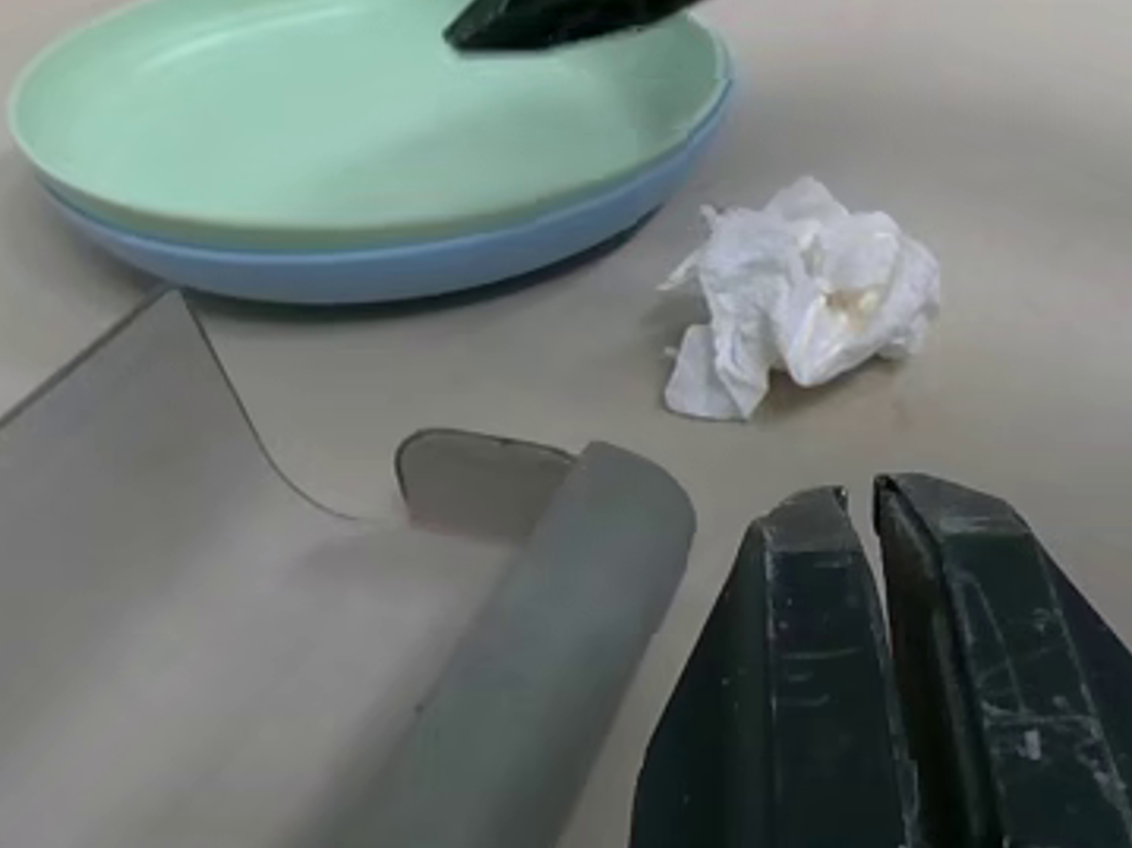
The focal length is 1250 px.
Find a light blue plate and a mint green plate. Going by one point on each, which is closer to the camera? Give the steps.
Light blue plate: at (427, 269), depth: about 28.2 cm
Mint green plate: at (411, 137), depth: about 35.5 cm
Comparison: 28.2 < 35.5
Closer: light blue plate
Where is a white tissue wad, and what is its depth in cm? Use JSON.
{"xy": [811, 288], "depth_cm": 25.7}
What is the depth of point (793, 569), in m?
0.08
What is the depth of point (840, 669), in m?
0.07
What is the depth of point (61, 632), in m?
0.20
